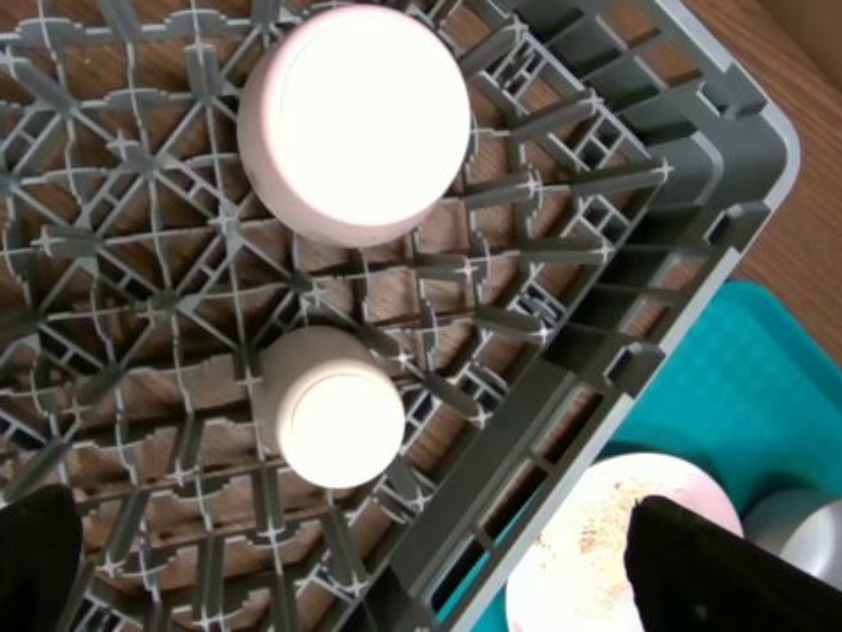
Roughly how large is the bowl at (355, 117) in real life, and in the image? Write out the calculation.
True size ~ 11.0 cm
Edges: (267, 207), (446, 47)
Size in the image = sqrt((446 - 267)**2 + (207 - 47)**2) = 240 px
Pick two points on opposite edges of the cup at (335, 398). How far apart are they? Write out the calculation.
True size ~ 5.8 cm
Edges: (280, 454), (376, 358)
Size in the image = sqrt((376 - 280)**2 + (454 - 358)**2) = 136 px
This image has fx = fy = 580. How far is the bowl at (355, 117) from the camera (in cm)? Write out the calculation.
Depth = focal length * true size / size in the image = 580 * 11.0 / 240 = 26.6 cm
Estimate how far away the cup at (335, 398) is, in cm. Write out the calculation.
Depth = focal length * true size / size in the image = 580 * 5.8 / 136 = 24.7 cm
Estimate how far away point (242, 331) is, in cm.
33.1
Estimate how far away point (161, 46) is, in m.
0.316
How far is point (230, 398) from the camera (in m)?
0.343
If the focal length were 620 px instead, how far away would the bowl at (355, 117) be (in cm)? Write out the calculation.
Depth = focal length * true size / size in the image = 620 * 11.0 / 240 = 28.4 cm
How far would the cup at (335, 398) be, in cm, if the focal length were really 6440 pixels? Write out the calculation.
Depth = focal length * true size / size in the image = 6440 * 5.8 / 136 = 274.6 cm
